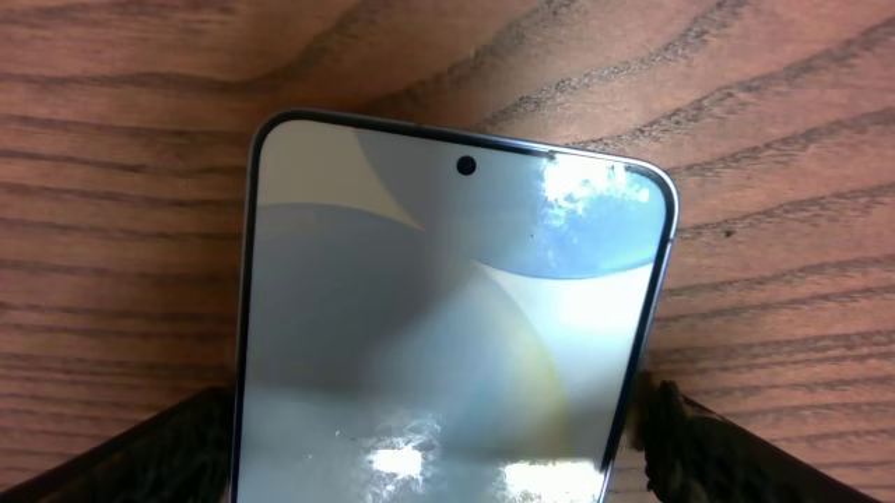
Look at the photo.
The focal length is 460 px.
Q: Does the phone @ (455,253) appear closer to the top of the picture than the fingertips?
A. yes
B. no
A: A. yes
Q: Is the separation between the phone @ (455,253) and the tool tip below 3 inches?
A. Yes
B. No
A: A. Yes
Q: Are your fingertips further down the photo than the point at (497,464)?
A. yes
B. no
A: B. no
